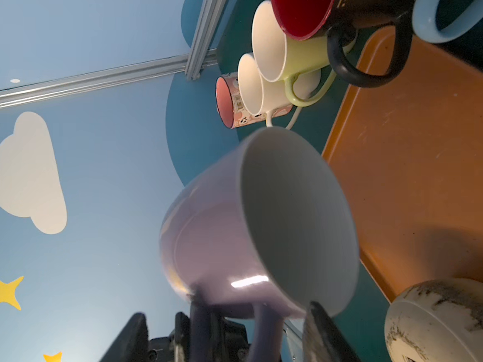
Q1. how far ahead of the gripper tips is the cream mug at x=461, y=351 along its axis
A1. around 7 cm

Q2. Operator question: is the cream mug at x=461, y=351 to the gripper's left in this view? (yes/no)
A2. no

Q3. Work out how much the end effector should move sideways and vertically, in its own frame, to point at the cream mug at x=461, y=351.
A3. right: 19 cm; down: 13 cm

